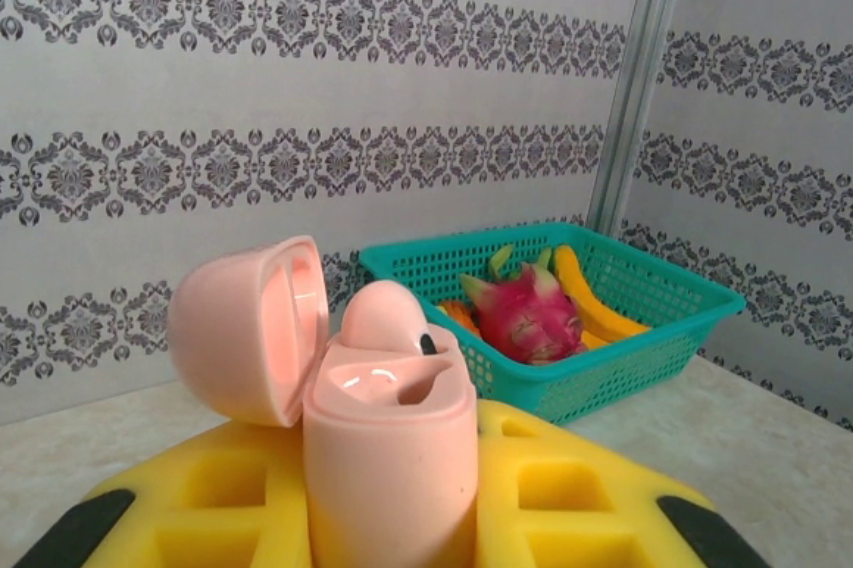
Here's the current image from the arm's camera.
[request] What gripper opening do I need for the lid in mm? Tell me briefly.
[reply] roughly 20 millimetres
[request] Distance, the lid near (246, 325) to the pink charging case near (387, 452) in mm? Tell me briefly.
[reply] Approximately 20 millimetres.
